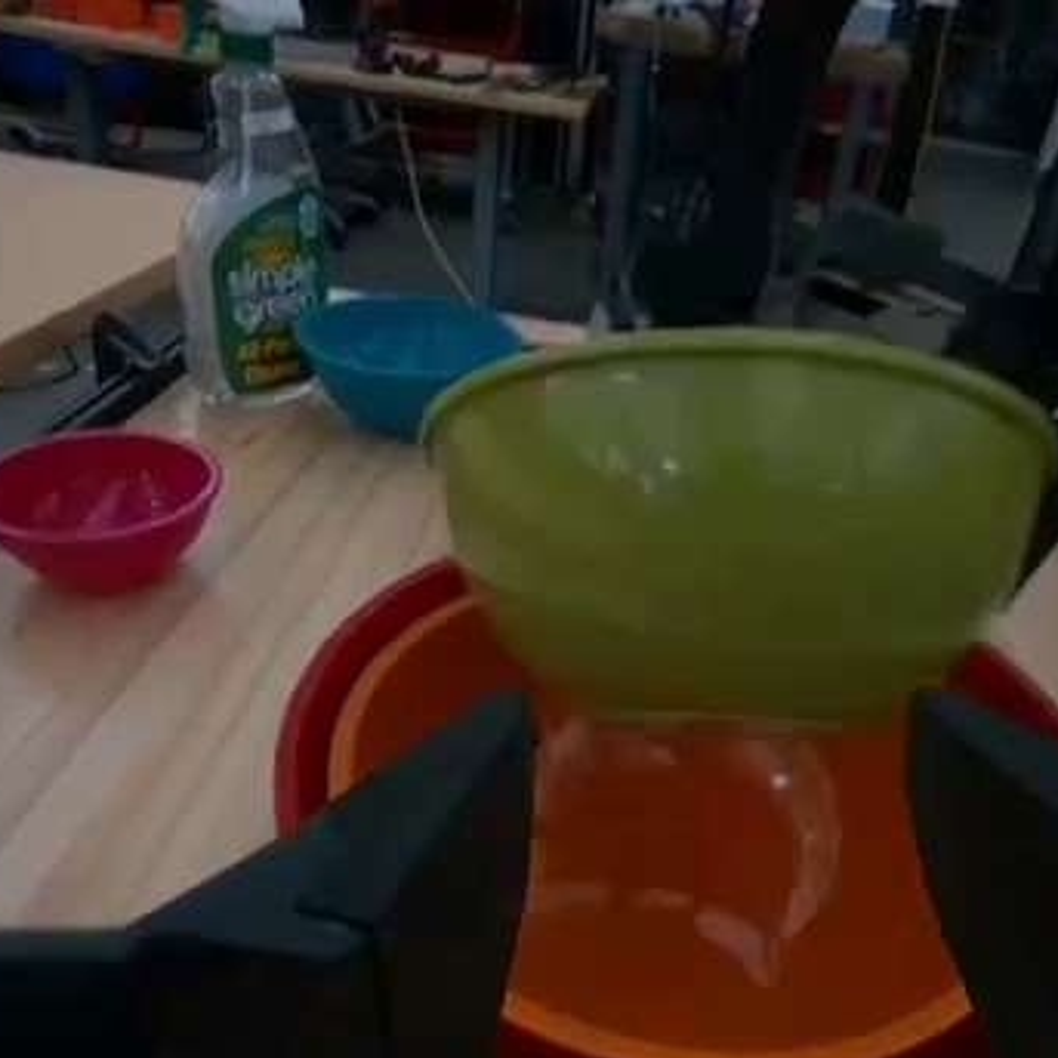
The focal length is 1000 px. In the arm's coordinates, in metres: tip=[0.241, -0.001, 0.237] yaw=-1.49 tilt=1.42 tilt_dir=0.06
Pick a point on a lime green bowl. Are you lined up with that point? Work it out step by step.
Lime green bowl: at (744, 495)
Spot straight below the gripper: below the image
Gap right in the image ≈ 0.011 m
Gap up in the image ≈ 0.101 m
Image right, in the arm's axes = (cos(yaw), sin(yaw)) = (cos(-1.49), sin(-1.49)) = (0.081, -0.997)
Image up, in the arm's axes = (-sin(yaw), cos(yaw)) = (0.997, 0.081)
Move = gap right * image right + gap up * image up = 0.011 * (0.081, -0.997) + 0.101 * (0.997, 0.081) = (0.102, -0.003) m
New position = tip + move = (0.241, -0.001) + (0.102, -0.003) = (0.343, -0.004) m
Length of the move = sqrt(0.102^2 + (-0.003)^2) = 0.102 m
Lined up (within 0.02 m)? 0.102 >= 0.02, so no
